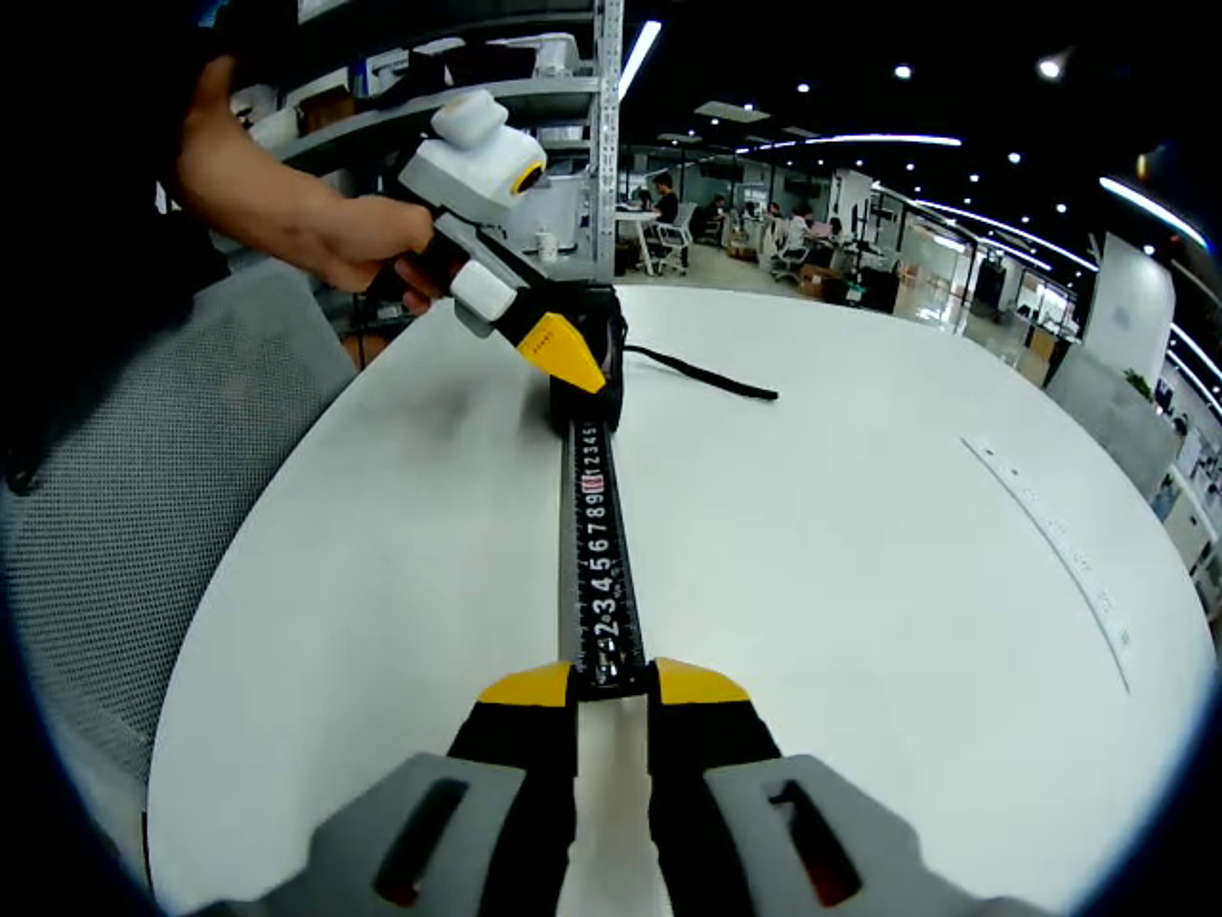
Give your best guess for how wide the tape measure seen at [608, 644] is.
Answer: 24 millimetres or so.
Looking at this photo, what's the depth of the tape measure seen at [608, 644]?
Answer: Roughly 125 millimetres.
